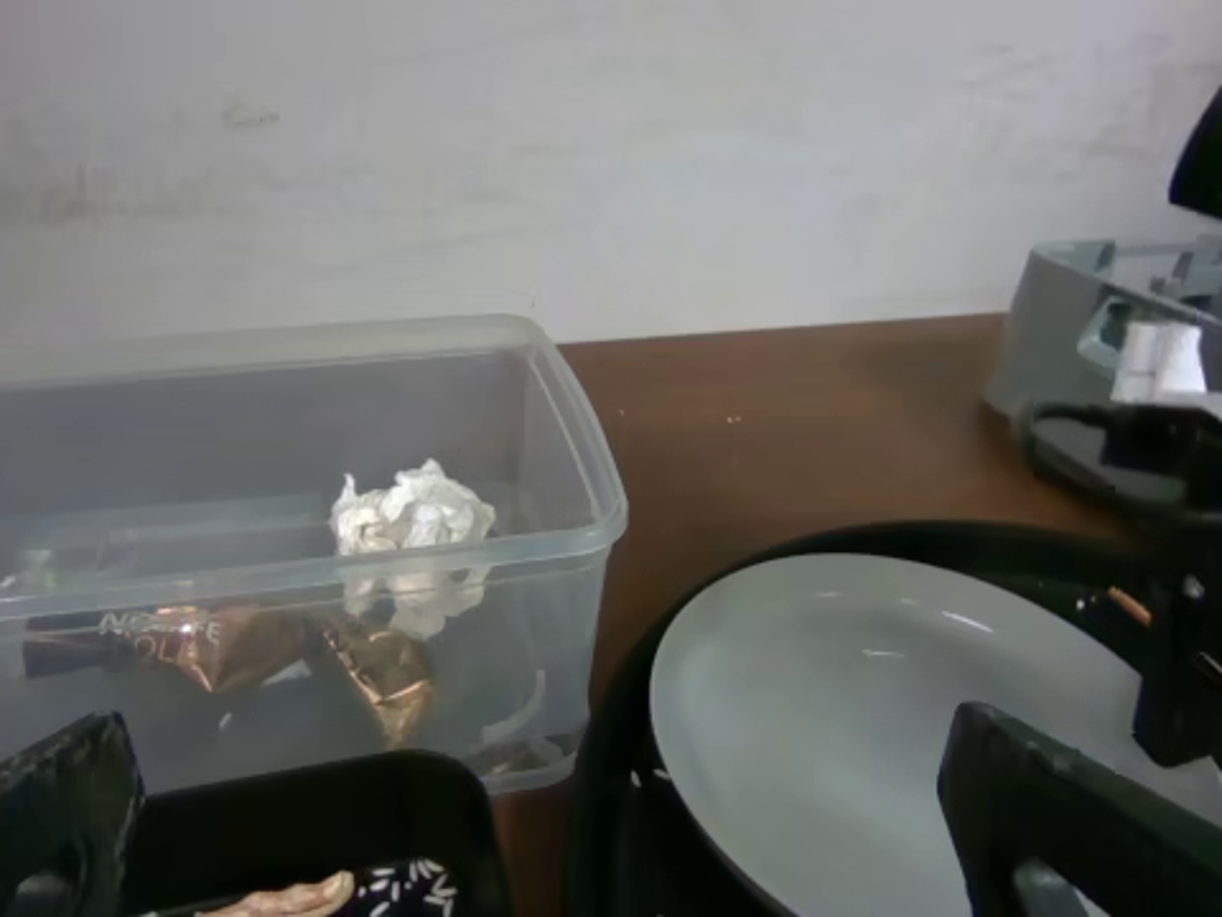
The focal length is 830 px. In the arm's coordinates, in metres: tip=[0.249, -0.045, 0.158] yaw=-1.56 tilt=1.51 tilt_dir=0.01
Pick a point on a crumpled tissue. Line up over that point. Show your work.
Crumpled tissue: pixel (413, 513)
Spot straight below the gripper: below the image
Error right in the image ≈ -0.059 m
Error up in the image ≈ 0.242 m
Image right, in the arm's axes = (cos(yaw), sin(yaw)) = (cos(-1.56), sin(-1.56)) = (0.011, -1.000)
Image up, in the arm's axes = (-sin(yaw), cos(yaw)) = (1.000, 0.011)
Move = error right · image right + error up · image up = -0.059 · (0.011, -1.000) + 0.242 · (1.000, 0.011) = (0.241, 0.062) m
New position = tip + move = (0.249, -0.045) + (0.241, 0.062) = (0.490, 0.017) m
Length of the move = √(0.241² + 0.062²) = 0.249 m
Lined up already (within 0.02 m)? 0.249 ≥ 0.02, so no
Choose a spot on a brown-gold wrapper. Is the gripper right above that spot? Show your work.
Brown-gold wrapper: pixel (240, 650)
Spot straight below the gripper: below the image
Error right in the image ≈ -0.091 m
Error up in the image ≈ 0.119 m
Image right, in the arm's axes = (cos(yaw), sin(yaw)) = (cos(-1.56), sin(-1.56)) = (0.011, -1.000)
Image up, in the arm's axes = (-sin(yaw), cos(yaw)) = (1.000, 0.011)
Move = error right · image right + error up · image up = -0.091 · (0.011, -1.000) + 0.119 · (1.000, 0.011) = (0.118, 0.092) m
New position = tip + move = (0.249, -0.045) + (0.118, 0.092) = (0.367, 0.047) m
Length of the move = √(0.118² + 0.092²) = 0.150 m
Lined up (within 0.02 m)? 0.150 ≥ 0.02, so no
